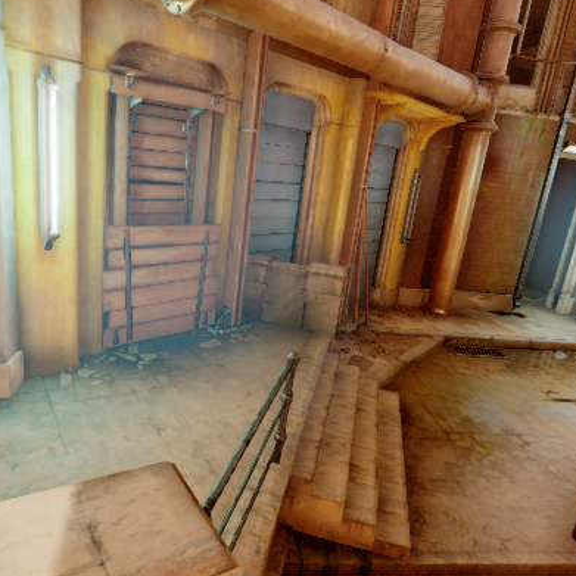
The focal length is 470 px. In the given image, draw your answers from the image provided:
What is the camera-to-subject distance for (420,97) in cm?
962

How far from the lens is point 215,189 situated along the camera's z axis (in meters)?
6.43

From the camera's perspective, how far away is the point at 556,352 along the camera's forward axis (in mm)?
9912

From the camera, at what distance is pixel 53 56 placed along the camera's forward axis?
4157mm

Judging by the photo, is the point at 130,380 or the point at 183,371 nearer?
the point at 130,380

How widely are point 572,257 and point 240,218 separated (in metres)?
9.73

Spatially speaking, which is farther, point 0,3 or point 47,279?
point 47,279

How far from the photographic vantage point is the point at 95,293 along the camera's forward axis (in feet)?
17.5

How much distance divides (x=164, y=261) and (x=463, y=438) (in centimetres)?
444

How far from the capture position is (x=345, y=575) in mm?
3959

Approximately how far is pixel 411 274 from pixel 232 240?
588cm

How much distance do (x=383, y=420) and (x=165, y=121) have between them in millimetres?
4586

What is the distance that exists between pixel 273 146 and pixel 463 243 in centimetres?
533

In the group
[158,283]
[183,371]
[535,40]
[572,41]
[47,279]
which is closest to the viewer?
[47,279]

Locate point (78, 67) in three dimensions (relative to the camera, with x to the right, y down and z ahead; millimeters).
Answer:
(-1986, -2083, 4358)

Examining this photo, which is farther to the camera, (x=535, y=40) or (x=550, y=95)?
(x=535, y=40)

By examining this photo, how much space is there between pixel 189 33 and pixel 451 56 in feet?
21.8

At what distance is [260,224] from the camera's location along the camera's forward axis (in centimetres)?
750

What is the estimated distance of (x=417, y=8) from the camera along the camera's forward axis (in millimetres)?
9356

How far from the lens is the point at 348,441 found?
4.95 m

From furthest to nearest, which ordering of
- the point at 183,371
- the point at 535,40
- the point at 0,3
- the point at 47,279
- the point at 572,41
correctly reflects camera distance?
the point at 535,40
the point at 572,41
the point at 183,371
the point at 47,279
the point at 0,3

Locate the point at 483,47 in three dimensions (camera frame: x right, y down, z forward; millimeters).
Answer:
(3829, -4736, 9701)

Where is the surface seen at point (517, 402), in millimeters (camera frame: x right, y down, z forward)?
(3476, 1762, 7428)
